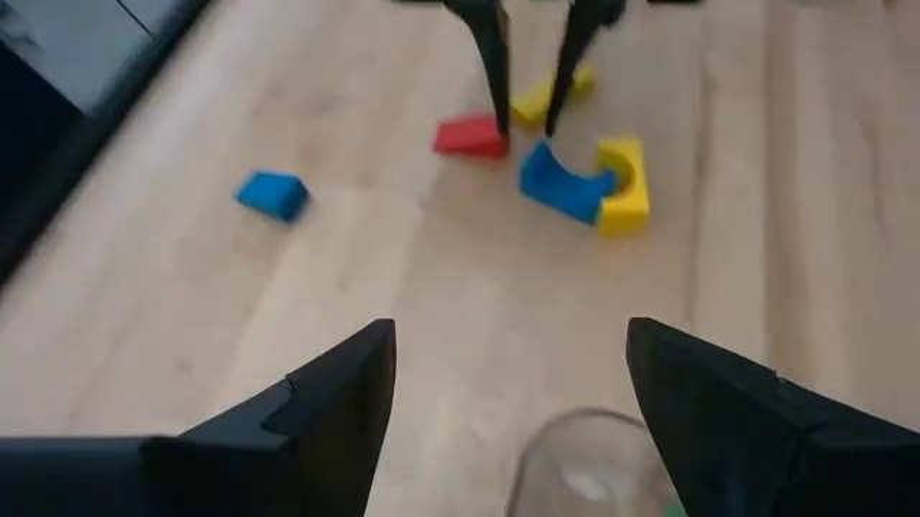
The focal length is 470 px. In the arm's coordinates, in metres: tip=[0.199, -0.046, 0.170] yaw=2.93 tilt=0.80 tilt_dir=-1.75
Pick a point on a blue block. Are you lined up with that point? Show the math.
Blue block: at (572, 193)
Going straight down, the gripper lands at: (493, 431)
Gap right in the image ≈ 0.058 m
Gap up in the image ≈ 0.154 m
Image right, in the arm's axes = (cos(yaw), sin(yaw)) = (cos(2.93), sin(2.93)) = (-0.978, 0.210)
Image up, in the arm's axes = (-sin(yaw), cos(yaw)) = (-0.210, -0.978)
Move = gap right · image right + gap up · image up = 0.058 · (-0.978, 0.210) + 0.154 · (-0.210, -0.978) = (-0.089, -0.138) m
Target = tip + move = (0.199, -0.046) + (-0.089, -0.138) = (0.110, -0.184) m
Distance to move = √((-0.089)² + (-0.138)²) = 0.164 m
Lined up (within 0.02 m)? 0.164 ≥ 0.02, so no
